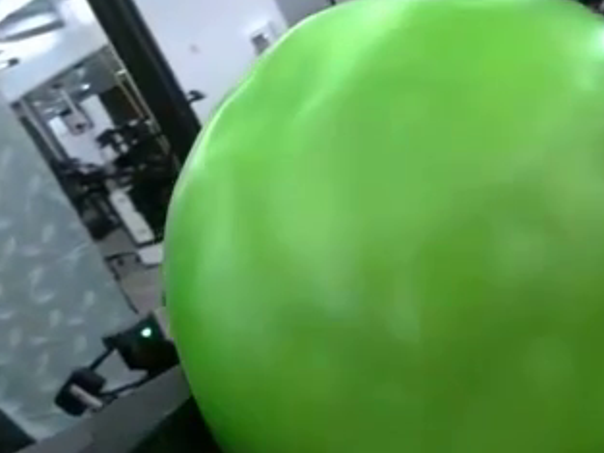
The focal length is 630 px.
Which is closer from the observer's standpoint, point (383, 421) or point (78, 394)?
point (383, 421)

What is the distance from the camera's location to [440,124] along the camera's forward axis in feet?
0.211

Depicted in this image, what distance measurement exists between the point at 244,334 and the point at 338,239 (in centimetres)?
1.6

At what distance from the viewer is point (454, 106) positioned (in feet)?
0.211

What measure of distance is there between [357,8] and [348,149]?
0.021 meters

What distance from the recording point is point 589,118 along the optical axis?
6.3 cm

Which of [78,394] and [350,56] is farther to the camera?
[78,394]

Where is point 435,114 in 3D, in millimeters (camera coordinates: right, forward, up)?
(14, 65, 12)

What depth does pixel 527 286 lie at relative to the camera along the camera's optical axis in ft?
0.202

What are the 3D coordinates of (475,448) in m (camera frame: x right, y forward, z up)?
(0.019, 0.065, -0.024)

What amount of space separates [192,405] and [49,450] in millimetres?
18

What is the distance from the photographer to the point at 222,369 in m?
0.073

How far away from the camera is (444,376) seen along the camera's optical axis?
64 mm

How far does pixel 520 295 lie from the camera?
0.202ft

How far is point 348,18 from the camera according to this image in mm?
76

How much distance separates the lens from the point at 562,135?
6.2cm

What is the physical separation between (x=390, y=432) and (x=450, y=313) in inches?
0.60

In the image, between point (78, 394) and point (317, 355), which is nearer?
point (317, 355)

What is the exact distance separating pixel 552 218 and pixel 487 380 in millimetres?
18

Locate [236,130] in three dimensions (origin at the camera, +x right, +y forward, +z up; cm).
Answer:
(-0.7, 7.6, 1.1)
